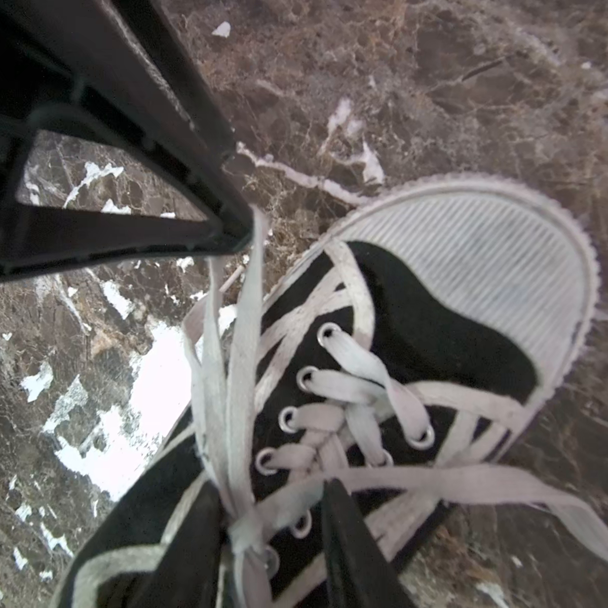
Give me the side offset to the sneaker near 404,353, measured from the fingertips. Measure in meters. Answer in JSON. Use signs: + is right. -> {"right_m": 0.045}
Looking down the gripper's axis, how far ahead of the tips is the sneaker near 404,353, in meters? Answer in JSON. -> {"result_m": 0.032}
